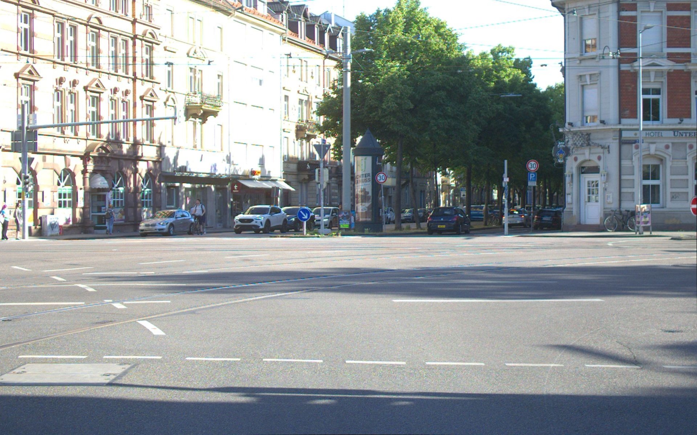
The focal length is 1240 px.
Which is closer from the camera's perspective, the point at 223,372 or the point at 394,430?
the point at 394,430

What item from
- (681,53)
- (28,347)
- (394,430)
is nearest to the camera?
(394,430)

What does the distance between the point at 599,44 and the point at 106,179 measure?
2744 centimetres

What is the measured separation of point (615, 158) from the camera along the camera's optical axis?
57.9m

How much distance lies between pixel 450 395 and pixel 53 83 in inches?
2225

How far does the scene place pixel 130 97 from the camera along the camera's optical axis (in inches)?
2827

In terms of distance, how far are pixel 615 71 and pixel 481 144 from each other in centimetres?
1774

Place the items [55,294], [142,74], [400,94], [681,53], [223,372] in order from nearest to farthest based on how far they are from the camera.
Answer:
[223,372], [55,294], [681,53], [400,94], [142,74]

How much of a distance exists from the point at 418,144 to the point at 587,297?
56713 millimetres

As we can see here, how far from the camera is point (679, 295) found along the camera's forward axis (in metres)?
18.3

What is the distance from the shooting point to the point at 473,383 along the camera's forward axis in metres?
9.89

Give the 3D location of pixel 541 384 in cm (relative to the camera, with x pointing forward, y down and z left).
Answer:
(991, 136, -156)

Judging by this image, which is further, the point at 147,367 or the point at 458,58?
the point at 458,58

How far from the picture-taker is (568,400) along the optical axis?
9.14 m

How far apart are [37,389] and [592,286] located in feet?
40.6

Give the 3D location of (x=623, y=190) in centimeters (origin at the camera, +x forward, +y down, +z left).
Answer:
(5757, -103, -1284)

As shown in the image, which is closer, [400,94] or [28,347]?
[28,347]

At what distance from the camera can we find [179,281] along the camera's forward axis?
66.4ft

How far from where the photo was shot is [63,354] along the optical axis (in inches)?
436

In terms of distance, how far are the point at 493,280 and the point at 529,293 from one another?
2144mm

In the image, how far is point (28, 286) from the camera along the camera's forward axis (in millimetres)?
19275

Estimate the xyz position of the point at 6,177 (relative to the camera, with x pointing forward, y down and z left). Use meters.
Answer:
(59.01, -1.66, 16.12)

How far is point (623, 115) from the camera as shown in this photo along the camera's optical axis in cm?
5759
